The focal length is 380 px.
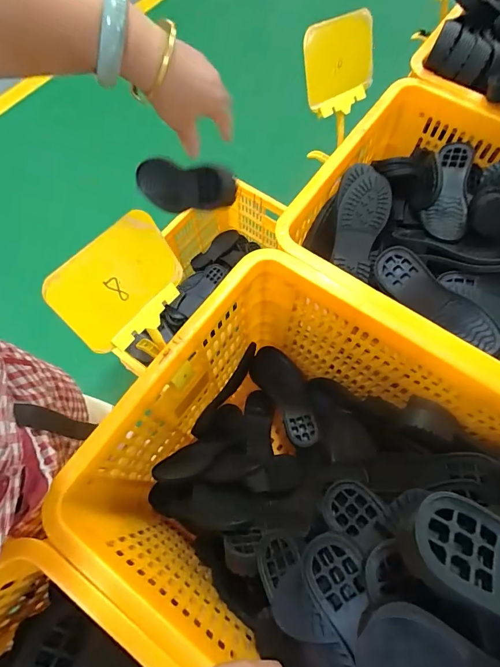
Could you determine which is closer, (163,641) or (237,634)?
(163,641)

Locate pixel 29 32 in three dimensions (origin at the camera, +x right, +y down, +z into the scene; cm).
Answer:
(-16.6, -22.6, 28.4)

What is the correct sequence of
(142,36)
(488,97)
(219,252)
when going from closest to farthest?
1. (142,36)
2. (488,97)
3. (219,252)

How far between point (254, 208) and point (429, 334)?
838 millimetres

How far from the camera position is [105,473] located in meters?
0.478

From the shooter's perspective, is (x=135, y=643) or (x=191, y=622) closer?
(x=135, y=643)

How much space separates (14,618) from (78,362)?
56.4 cm

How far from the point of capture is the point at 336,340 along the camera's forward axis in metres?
0.591

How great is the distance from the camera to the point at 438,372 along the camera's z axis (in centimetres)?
48.5

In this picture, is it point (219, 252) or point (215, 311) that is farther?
point (219, 252)

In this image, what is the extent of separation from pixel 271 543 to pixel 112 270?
353 millimetres

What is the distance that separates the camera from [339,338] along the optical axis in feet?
1.902

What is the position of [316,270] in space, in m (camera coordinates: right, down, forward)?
(0.087, -0.082, 0.496)

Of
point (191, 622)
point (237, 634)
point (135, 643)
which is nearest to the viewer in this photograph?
point (135, 643)

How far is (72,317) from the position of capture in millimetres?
374

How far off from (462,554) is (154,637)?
28.4 cm

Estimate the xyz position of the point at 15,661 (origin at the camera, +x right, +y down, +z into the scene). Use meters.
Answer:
(-0.257, 0.359, 0.415)

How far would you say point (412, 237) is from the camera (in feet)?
2.018

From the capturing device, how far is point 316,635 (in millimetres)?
375

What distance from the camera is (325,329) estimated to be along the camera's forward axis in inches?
22.96

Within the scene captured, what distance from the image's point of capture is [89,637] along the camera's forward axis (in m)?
0.467

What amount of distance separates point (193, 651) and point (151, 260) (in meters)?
0.380

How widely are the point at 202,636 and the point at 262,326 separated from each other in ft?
1.503
